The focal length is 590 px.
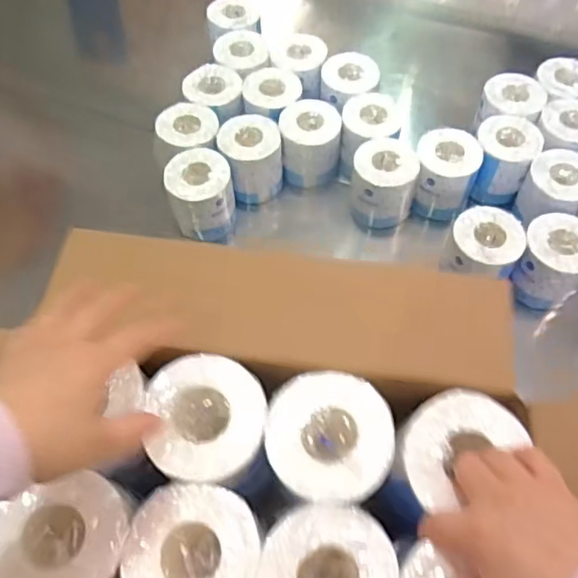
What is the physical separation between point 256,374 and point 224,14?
0.860m

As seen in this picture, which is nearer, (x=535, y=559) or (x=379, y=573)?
(x=535, y=559)

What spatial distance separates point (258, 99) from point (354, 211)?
0.242 m

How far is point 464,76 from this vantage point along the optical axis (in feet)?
4.903

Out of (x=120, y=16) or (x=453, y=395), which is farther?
(x=120, y=16)

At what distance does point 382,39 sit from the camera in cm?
154.1

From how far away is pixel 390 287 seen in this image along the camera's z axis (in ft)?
1.711

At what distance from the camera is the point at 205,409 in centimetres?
46.2

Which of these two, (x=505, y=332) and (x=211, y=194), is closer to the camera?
(x=505, y=332)

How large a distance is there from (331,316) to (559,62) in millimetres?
774

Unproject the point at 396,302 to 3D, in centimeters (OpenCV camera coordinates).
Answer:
(9.4, 1.1, 51.5)

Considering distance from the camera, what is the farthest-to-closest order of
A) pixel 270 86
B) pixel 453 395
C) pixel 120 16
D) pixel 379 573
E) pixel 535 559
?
1. pixel 120 16
2. pixel 270 86
3. pixel 453 395
4. pixel 379 573
5. pixel 535 559

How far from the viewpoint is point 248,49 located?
103.0cm

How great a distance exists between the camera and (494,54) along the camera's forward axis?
56.98 inches

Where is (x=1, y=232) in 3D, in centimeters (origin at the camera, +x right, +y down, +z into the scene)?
(-59.2, -11.7, 121.2)

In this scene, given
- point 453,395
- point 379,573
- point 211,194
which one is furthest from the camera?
point 211,194

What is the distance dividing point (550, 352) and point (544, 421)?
114mm

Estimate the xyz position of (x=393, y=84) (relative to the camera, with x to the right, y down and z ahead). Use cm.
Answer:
(28.1, -55.0, 158.2)

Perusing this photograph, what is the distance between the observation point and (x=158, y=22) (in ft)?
4.823

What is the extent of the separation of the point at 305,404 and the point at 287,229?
0.667 metres

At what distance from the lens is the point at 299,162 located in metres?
0.963

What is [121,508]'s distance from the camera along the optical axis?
0.432 m

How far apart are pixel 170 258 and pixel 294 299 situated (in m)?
0.110
